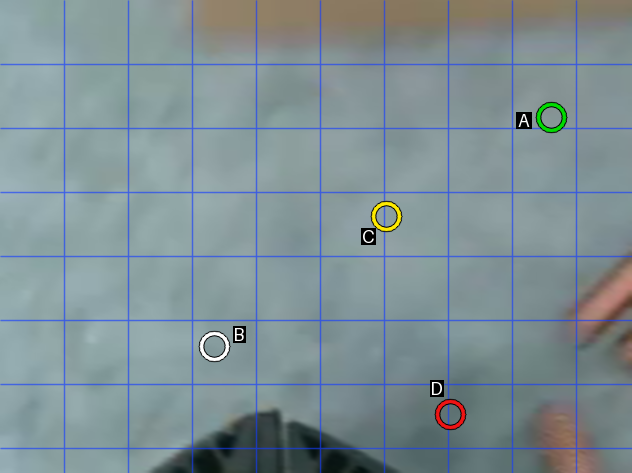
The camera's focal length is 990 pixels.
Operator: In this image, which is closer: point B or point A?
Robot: point B
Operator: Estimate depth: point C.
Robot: 27.0 cm
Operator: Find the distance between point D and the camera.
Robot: 23.8 cm
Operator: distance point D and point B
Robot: 6.0 cm
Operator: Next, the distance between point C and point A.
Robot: 6.6 cm
